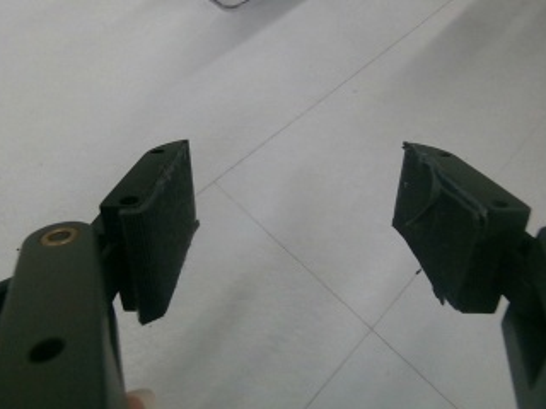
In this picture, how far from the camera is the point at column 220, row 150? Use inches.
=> 7.0 in
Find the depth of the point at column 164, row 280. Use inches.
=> 3.5 in
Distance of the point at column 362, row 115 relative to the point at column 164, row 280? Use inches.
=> 5.6 in
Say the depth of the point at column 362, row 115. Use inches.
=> 7.6 in
